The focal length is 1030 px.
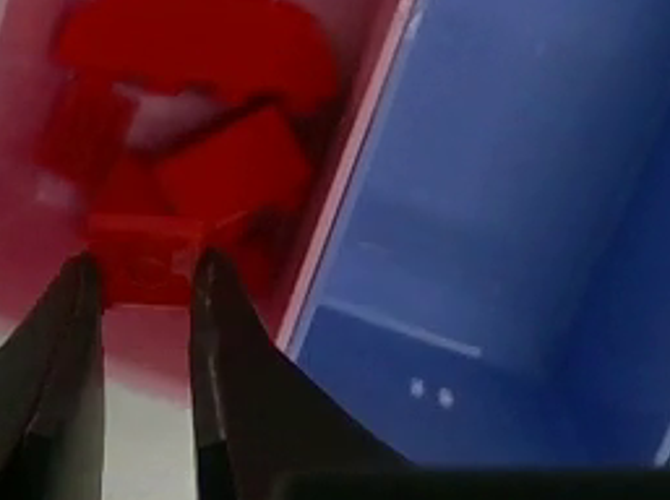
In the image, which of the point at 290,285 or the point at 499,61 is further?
the point at 499,61

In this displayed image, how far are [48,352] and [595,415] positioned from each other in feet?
0.539

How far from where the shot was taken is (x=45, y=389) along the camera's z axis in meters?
0.093

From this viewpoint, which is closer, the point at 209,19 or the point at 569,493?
the point at 569,493

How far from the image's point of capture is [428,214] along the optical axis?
0.865 ft

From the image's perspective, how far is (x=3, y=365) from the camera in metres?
0.099

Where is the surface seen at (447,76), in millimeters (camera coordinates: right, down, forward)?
(27, -42, 254)

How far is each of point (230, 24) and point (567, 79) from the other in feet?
0.280

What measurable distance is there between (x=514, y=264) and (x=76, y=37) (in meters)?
0.122

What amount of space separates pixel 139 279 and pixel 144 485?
0.158 metres

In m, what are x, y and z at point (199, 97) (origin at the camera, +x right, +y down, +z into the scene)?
(-0.034, -0.038, 0.251)

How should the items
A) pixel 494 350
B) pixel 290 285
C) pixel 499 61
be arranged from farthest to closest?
pixel 494 350 > pixel 499 61 > pixel 290 285

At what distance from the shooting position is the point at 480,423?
9.47 inches

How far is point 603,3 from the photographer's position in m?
0.250

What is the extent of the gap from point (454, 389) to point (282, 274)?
0.051 m

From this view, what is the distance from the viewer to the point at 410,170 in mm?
261

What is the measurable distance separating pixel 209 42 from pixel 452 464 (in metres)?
0.101

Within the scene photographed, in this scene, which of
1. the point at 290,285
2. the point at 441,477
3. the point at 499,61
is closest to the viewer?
the point at 441,477

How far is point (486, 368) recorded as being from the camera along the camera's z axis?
0.891 ft

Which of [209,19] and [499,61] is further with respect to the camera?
[499,61]

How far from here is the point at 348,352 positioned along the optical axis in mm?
249

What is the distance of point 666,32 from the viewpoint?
0.251m

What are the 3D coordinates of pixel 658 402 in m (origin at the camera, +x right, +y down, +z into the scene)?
(0.062, 0.029, 0.213)
